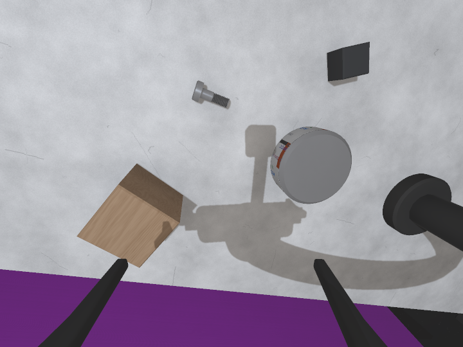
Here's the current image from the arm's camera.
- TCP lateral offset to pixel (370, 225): right by 8.2 in
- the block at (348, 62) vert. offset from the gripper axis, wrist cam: up by 4.6 in
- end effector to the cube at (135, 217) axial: 2.3 in
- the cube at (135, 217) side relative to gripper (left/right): left
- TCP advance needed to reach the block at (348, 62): 5.2 in
